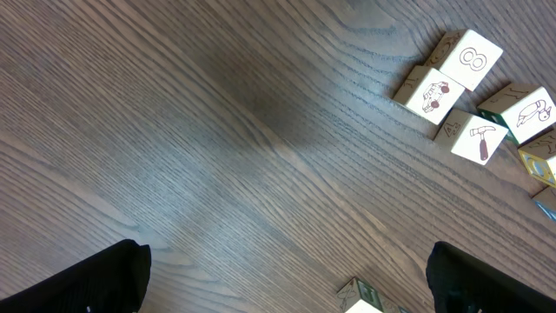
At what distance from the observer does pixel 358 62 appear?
0.219m

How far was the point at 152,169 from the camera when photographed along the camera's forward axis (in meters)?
0.256

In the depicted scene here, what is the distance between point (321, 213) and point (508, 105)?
0.166 m

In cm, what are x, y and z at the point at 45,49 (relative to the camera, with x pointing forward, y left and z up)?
(22.4, 18.7, 8.6)

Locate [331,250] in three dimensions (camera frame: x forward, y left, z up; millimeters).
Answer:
(280, -52, -93)

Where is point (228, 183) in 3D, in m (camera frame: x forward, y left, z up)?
(0.258, 0.046, -0.023)

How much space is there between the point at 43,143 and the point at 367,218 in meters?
0.304

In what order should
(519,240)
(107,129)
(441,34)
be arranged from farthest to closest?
(519,240) → (107,129) → (441,34)

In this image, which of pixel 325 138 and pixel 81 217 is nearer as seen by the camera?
pixel 325 138

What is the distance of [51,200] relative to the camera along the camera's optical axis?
0.892 ft

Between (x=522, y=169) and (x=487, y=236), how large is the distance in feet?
0.235

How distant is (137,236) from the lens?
282 mm

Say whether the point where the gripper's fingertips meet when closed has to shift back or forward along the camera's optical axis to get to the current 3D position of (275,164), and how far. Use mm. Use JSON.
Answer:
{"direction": "forward", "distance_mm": 155}

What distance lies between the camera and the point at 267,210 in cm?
26.6

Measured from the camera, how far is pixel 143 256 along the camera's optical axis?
3.71 inches

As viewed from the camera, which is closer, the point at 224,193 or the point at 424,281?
the point at 224,193

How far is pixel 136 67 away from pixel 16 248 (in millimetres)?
242

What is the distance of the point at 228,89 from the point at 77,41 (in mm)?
123

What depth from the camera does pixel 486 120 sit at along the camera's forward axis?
20.0cm

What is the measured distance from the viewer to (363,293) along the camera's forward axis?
0.275 metres

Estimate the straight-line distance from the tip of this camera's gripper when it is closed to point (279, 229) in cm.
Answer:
18.2

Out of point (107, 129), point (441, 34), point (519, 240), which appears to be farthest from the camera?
point (519, 240)

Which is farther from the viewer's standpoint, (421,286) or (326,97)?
(421,286)

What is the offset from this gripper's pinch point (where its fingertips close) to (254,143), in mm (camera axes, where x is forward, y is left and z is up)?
(149, 20, 46)

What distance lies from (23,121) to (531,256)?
1.605 feet

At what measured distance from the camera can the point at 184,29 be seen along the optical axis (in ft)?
0.705

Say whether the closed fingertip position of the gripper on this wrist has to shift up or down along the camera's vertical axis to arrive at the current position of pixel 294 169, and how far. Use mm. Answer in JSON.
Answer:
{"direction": "up", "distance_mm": 22}
